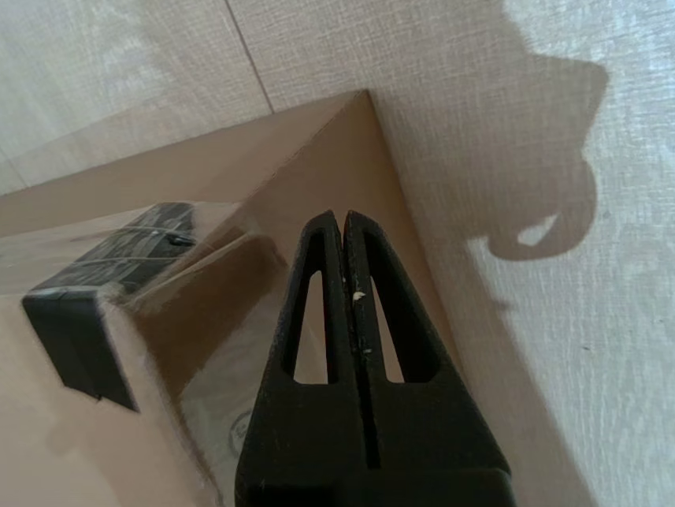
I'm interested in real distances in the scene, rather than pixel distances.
The distance of pixel 316,55 from pixel 90,44 is about 11cm.
The distance of pixel 651,380 from pixel 328,62 is about 17cm.
The distance of pixel 458,327 from pixel 399,79 is about 11cm.
Checking pixel 458,327 against pixel 493,24, the one with less depth is pixel 493,24.
Pixel 651,380 is at a depth of 19cm.
